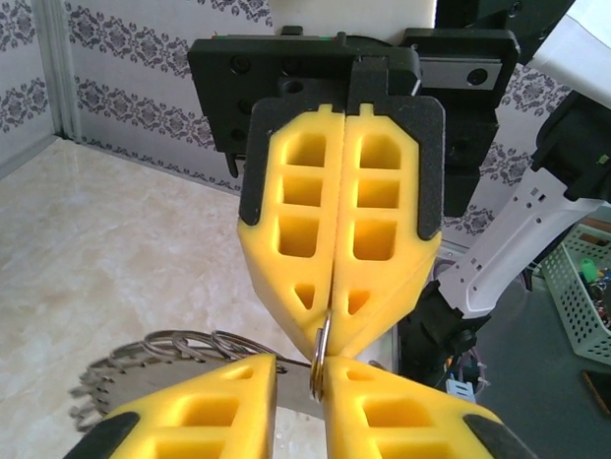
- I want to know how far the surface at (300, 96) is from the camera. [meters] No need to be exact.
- 0.11 m
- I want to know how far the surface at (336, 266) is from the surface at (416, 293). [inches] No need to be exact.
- 1 in
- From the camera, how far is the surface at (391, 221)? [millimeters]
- 95 mm
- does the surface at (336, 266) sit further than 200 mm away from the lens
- no
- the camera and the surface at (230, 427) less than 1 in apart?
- no
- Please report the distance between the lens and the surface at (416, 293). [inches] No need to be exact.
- 4 in
